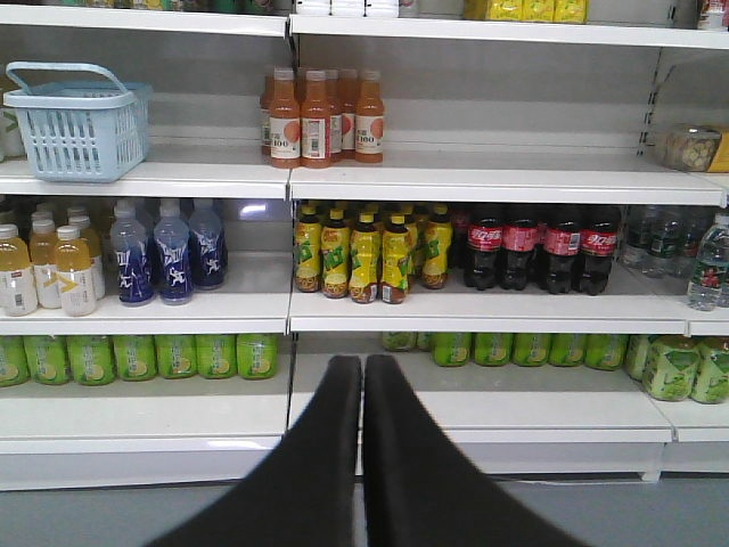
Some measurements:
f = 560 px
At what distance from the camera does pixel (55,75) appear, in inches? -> Pixel (55,75) sits about 51 in away.
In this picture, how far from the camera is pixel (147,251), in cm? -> 121 cm from the camera.
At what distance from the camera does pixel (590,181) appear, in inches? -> Estimated at 46 in.
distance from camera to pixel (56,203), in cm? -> Maybe 125 cm.
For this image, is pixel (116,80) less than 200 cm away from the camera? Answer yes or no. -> Yes.
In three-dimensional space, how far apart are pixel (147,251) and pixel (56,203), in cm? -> Looks like 24 cm.
